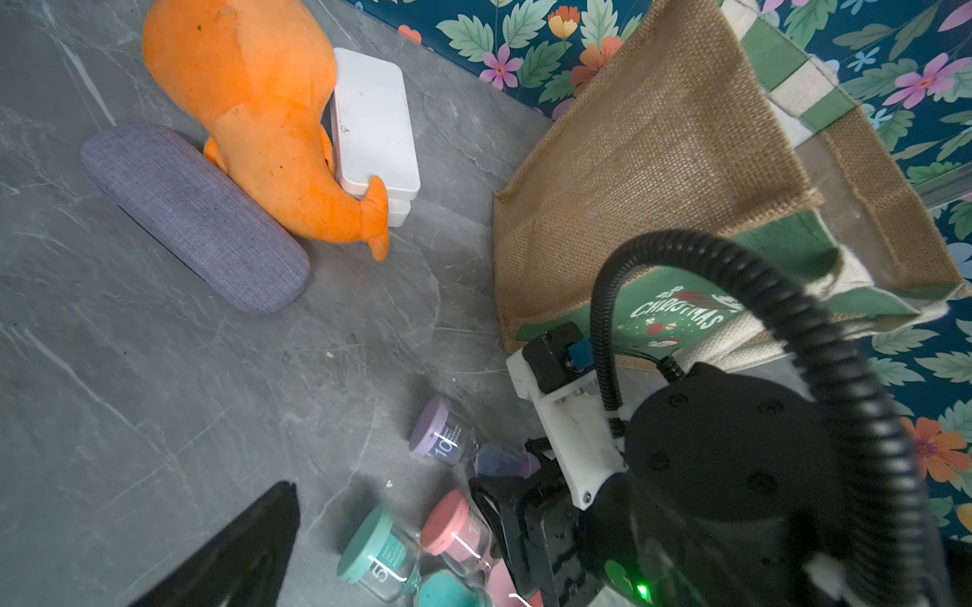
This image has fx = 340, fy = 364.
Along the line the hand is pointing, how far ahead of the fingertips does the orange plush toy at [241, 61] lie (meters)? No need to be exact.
around 0.21m
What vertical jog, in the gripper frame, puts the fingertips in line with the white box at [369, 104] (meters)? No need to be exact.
up 0.10m
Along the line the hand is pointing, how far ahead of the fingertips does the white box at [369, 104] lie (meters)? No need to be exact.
around 0.28m
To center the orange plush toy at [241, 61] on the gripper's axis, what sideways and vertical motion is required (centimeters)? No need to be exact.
left 15cm; up 12cm
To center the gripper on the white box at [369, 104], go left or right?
left
